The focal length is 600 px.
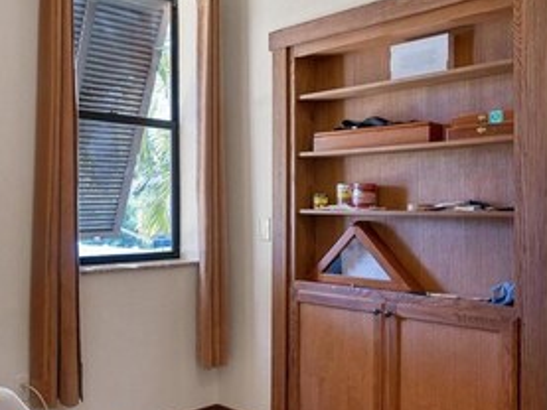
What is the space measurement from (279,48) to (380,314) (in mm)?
1467

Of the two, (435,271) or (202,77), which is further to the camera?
(202,77)

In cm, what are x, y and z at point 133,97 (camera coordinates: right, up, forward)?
(-80, 60, 338)

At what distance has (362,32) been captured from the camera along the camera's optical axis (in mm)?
2888

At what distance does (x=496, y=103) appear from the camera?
266cm

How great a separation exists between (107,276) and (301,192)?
111 centimetres

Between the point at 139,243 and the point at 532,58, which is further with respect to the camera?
the point at 139,243

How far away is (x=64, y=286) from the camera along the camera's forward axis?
2.72 m

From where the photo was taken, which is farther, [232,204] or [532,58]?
[232,204]

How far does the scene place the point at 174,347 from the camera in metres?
3.35

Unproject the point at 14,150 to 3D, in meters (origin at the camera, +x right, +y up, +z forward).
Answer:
(-1.20, 0.25, 2.74)

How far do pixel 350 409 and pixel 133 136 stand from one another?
6.10 ft

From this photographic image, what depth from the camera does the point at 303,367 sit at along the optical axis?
313 centimetres

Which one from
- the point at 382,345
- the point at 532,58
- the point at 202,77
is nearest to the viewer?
the point at 532,58

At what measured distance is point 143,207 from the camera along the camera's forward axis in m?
3.45

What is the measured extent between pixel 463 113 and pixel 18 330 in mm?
2252

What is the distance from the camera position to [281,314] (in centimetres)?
321

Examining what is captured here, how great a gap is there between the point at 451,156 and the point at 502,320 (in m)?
0.78

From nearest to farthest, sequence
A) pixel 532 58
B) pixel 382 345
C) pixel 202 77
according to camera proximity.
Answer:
1. pixel 532 58
2. pixel 382 345
3. pixel 202 77

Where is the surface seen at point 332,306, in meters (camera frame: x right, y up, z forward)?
(0.29, -0.51, 3.00)

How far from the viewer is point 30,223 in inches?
109

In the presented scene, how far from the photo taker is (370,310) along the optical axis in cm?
284

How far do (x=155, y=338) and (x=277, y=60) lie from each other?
1.65 meters
